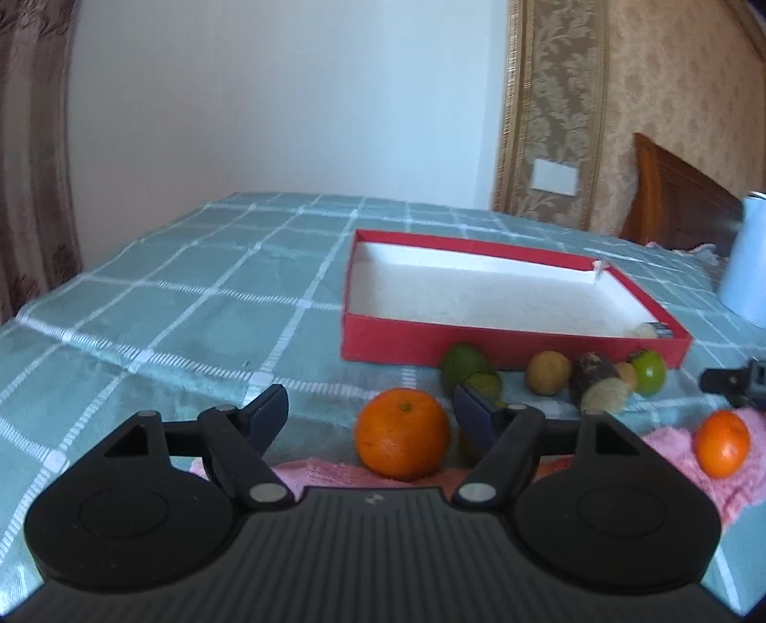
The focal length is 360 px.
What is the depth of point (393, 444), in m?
0.137
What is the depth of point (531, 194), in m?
0.915
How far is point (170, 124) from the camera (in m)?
0.726
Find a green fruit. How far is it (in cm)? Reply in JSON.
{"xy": [650, 368], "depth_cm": 19.7}
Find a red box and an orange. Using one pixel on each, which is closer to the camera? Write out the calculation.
Red box: at (373, 338), depth ≈ 21.3 cm
Orange: at (402, 427), depth ≈ 13.9 cm
Compare the depths: 13.9 < 21.3
Answer: orange
